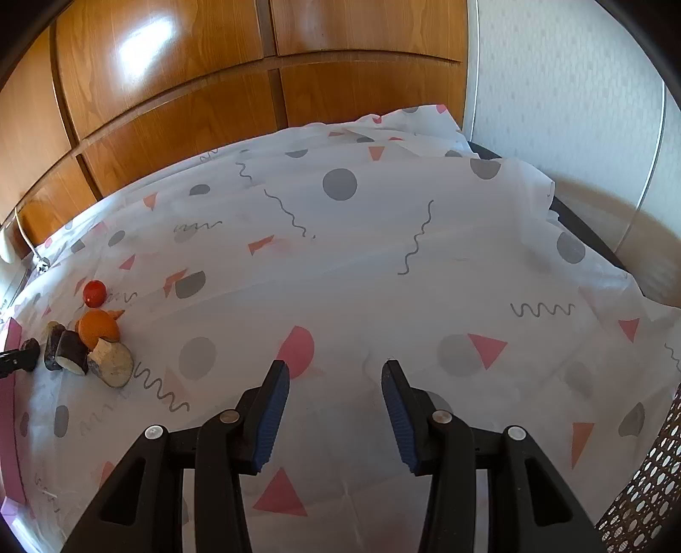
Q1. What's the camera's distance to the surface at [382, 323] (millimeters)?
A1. 158 mm

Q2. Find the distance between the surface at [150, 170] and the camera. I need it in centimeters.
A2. 34.1 cm

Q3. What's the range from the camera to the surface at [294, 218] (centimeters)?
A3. 23.7 cm

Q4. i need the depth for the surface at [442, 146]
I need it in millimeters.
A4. 316 mm

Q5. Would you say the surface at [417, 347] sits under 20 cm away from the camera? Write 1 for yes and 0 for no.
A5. 1

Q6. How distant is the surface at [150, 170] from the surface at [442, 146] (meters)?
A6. 0.489 m

